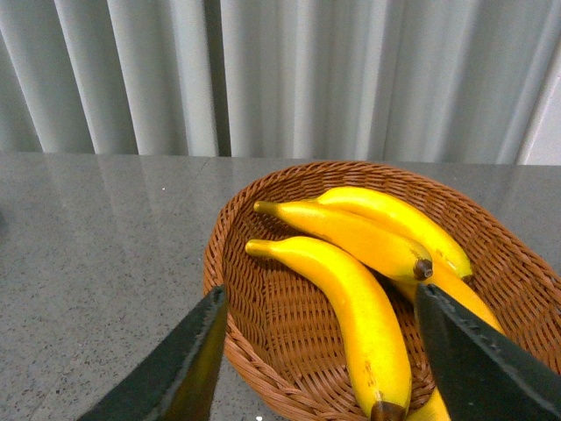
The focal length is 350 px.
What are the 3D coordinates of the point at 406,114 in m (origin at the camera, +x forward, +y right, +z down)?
(0.622, 0.224, -0.179)

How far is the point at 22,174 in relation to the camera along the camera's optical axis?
1.848ft

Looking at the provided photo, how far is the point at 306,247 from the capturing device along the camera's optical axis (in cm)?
31.6

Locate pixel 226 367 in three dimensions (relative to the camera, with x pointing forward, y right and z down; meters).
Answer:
(0.258, -0.041, 0.113)

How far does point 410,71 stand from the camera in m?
0.584

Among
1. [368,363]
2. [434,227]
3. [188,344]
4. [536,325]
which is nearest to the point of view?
[188,344]

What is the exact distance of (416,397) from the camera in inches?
9.17

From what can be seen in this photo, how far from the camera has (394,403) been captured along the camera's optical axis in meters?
0.186

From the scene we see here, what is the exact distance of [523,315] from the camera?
25.7cm

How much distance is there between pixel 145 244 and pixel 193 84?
1.045 ft

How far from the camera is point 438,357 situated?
0.288 feet

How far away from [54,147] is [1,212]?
23.9 cm

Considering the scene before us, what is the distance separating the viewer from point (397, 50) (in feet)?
1.857

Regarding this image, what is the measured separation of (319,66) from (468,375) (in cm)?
56.7

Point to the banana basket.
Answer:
(254, 342)

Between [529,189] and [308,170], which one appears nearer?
[308,170]

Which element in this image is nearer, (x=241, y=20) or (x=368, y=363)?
(x=368, y=363)

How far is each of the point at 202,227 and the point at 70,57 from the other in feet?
1.270
